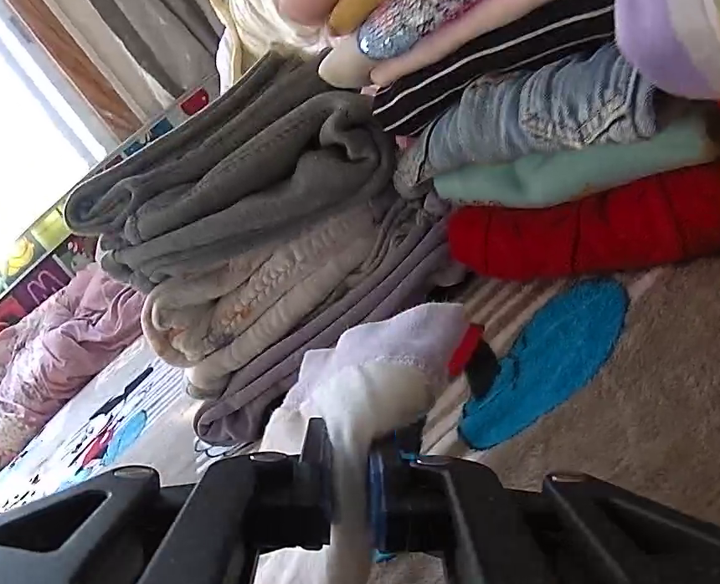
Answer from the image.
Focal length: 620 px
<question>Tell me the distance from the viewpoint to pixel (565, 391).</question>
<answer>Roughly 250 millimeters.</answer>
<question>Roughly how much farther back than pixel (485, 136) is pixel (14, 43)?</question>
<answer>Roughly 1379 millimeters.</answer>
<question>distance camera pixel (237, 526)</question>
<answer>Roughly 75 millimeters.</answer>
